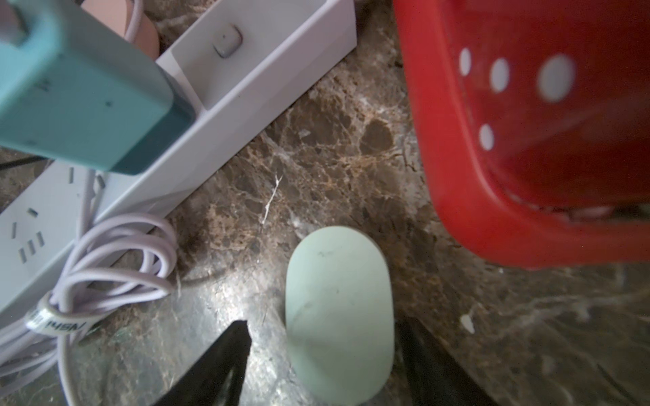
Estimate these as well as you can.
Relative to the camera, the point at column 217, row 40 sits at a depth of 0.098 metres.
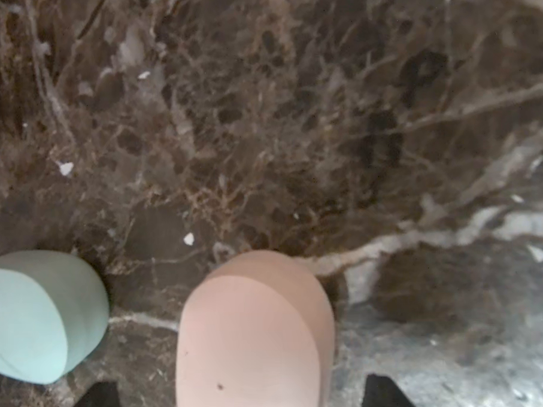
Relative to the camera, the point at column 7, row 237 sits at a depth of 0.168 metres.
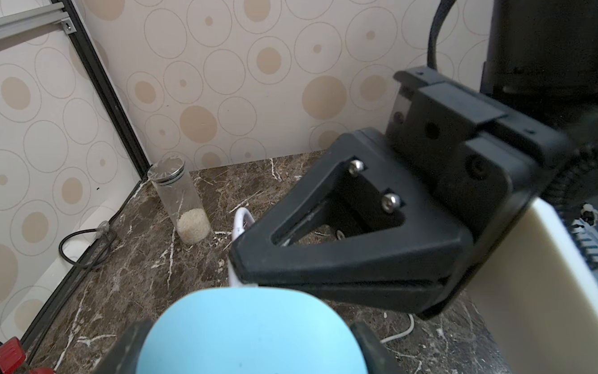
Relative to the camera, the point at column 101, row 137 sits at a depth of 0.708 metres.
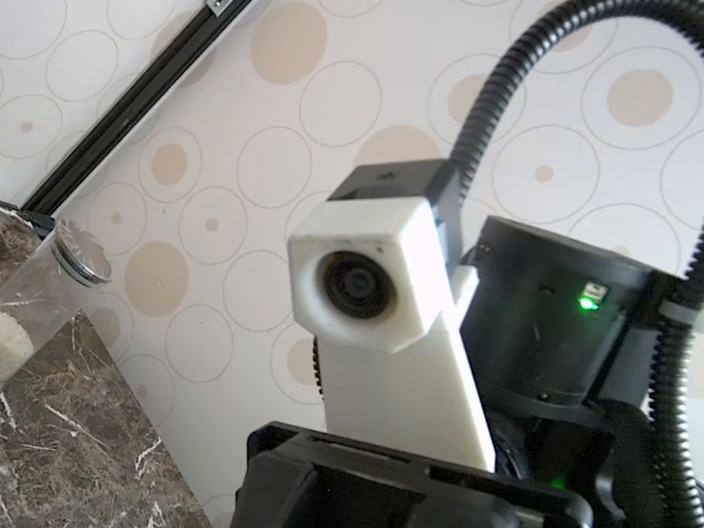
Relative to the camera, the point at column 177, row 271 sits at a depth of 0.755 metres.
